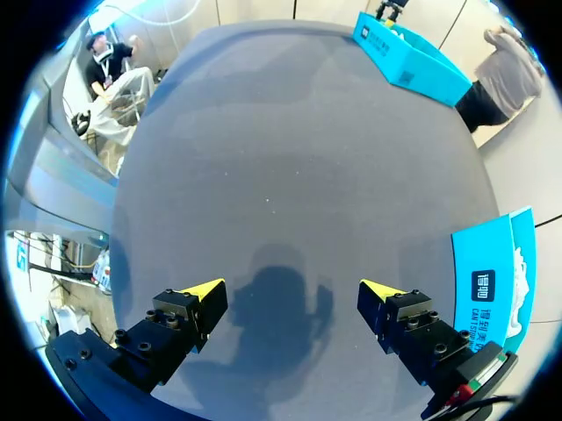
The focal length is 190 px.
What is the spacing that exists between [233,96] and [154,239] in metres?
0.300

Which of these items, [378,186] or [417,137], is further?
[417,137]

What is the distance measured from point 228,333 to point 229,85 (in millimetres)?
457

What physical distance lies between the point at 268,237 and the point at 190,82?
42.2cm

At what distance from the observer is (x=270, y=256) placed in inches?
9.09

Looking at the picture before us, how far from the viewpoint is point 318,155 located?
27.3 centimetres

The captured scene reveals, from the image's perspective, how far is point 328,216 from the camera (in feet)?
0.818

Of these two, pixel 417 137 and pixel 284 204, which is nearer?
pixel 284 204

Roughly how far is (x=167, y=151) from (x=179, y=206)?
0.390 feet

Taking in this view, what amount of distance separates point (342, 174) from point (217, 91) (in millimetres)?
313

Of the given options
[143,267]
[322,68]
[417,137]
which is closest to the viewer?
[143,267]

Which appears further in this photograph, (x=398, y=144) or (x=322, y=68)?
(x=322, y=68)

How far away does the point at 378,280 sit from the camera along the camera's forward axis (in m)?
0.231

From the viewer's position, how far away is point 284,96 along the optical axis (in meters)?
0.305

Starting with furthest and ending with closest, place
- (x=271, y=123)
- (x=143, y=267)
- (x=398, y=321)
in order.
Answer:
1. (x=271, y=123)
2. (x=143, y=267)
3. (x=398, y=321)

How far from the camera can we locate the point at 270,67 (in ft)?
1.097

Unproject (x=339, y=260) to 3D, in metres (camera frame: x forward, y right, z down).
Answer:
(0.235, 0.061, 0.059)

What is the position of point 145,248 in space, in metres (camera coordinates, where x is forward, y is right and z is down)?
(0.217, -0.231, 0.051)

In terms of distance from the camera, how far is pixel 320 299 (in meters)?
0.221

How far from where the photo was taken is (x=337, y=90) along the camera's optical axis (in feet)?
1.055

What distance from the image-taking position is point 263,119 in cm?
28.6

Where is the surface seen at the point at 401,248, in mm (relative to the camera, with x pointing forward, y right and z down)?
(244, 165, 50)

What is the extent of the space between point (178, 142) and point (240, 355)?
35.7 centimetres
